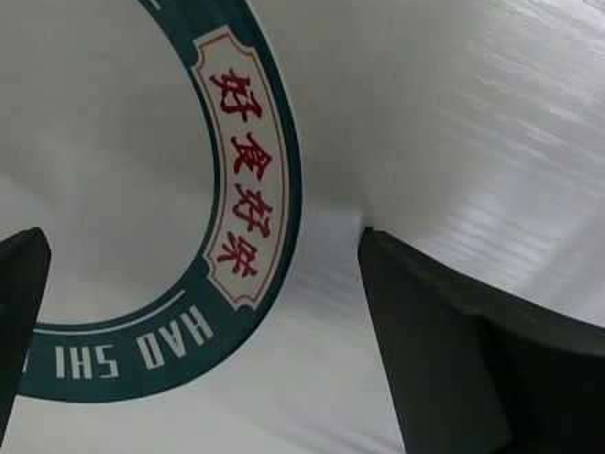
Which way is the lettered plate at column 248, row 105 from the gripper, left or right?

Looks like right.

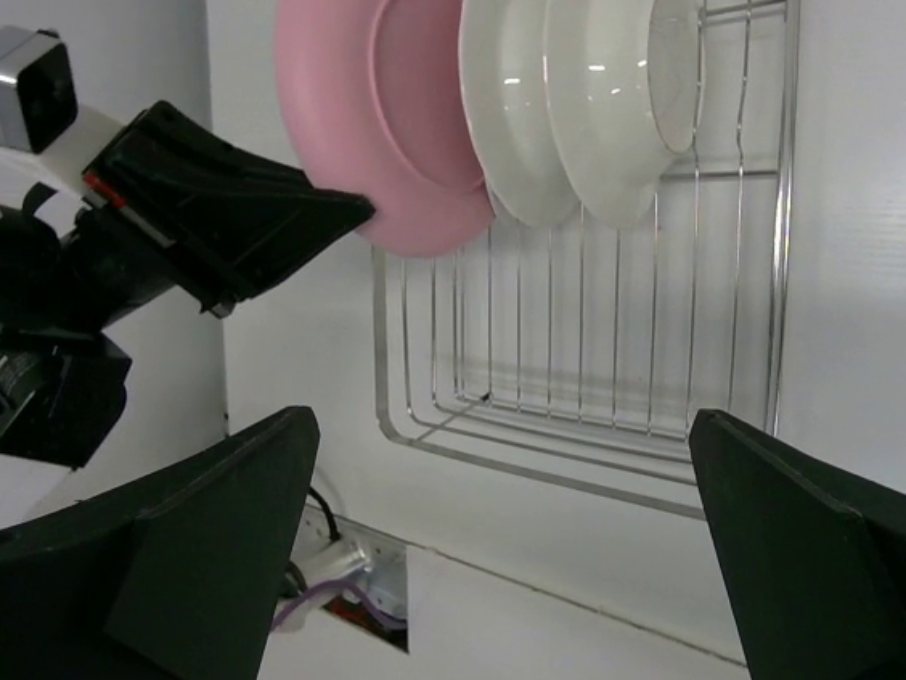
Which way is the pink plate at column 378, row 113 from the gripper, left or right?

Looks like left.

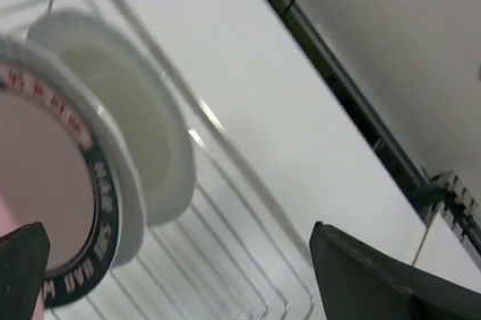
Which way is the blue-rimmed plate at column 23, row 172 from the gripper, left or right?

Looks like left.

